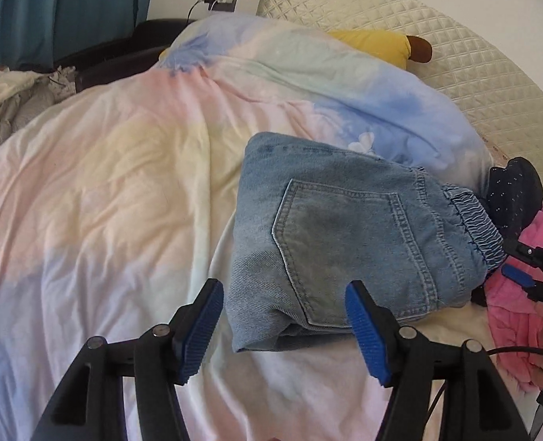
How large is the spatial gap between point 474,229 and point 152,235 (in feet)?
1.29

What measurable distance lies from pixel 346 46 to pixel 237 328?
55.8 cm

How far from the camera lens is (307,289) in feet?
0.59

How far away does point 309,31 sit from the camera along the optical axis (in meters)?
0.44

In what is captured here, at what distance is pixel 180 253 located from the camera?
0.26m

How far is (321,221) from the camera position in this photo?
0.725 ft

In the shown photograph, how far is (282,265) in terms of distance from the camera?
0.588 ft

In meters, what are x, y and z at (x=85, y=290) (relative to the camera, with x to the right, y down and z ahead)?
(-0.200, 0.074, 0.196)

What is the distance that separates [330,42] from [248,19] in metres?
0.26

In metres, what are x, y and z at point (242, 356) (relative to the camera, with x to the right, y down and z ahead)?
(-0.027, 0.124, 0.197)

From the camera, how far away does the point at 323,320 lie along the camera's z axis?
0.17m

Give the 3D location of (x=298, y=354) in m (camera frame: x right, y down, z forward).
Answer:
(0.025, 0.126, 0.203)

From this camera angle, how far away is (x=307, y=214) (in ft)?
0.71

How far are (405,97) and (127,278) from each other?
1.632ft

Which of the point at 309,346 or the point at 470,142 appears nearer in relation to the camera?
the point at 309,346

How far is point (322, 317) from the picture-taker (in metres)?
0.17

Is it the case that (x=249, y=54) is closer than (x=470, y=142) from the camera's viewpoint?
No

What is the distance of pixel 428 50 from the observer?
1.475ft

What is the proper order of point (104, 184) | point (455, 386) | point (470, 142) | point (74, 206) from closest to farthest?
1. point (455, 386)
2. point (74, 206)
3. point (104, 184)
4. point (470, 142)

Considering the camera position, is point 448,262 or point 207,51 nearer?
point 448,262

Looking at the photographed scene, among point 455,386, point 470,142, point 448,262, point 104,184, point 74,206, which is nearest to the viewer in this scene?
point 455,386

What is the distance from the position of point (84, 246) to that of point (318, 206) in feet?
0.89

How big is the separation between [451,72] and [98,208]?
96.3 cm
